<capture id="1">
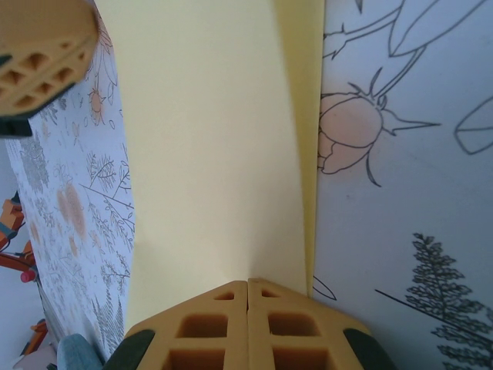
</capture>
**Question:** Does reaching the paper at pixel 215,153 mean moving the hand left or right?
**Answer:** Left.

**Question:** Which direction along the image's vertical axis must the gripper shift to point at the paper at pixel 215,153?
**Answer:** Up.

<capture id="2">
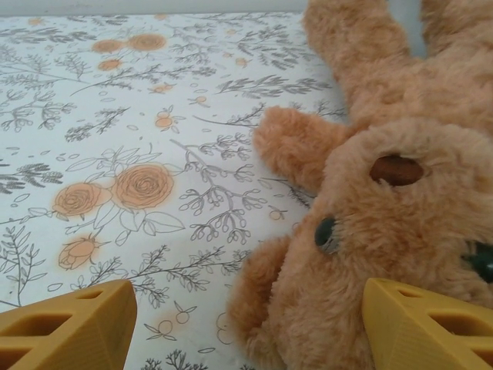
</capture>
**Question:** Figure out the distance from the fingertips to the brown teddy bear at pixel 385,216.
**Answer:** 5.2cm.

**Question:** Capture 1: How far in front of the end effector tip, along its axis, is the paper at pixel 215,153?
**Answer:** 1.6cm.

